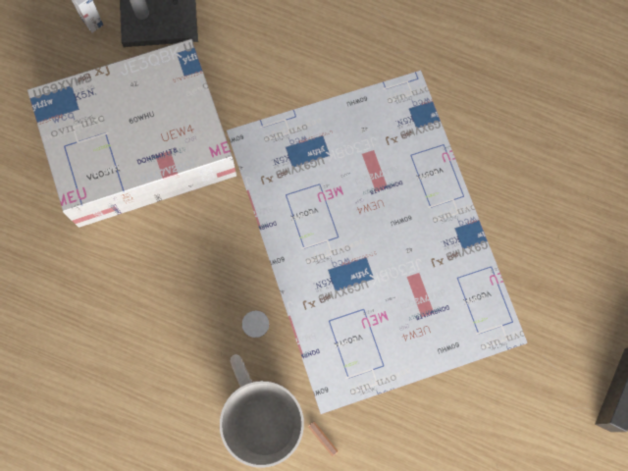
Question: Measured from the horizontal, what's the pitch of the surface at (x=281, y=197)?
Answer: 0°

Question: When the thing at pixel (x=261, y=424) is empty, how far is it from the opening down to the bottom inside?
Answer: 8.7 cm

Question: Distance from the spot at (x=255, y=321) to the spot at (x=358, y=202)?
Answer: 15.6 cm

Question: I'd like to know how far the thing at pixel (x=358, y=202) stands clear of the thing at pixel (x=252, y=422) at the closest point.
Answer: 2.4 cm

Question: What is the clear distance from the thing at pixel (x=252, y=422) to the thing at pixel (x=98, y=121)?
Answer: 17.4 cm

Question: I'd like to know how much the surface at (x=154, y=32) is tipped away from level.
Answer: 0°

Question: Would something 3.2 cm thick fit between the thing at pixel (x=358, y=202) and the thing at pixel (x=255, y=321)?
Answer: nope

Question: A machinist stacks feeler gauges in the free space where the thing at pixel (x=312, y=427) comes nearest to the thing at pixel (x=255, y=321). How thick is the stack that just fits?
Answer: 9.4 cm

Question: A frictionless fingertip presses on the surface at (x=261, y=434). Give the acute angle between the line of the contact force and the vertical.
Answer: 0°

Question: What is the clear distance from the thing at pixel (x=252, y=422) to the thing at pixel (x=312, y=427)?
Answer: 1.1 cm

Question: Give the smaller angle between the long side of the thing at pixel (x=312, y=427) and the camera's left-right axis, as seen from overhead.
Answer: 50°

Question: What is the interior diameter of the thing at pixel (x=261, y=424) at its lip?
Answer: 6.7 cm

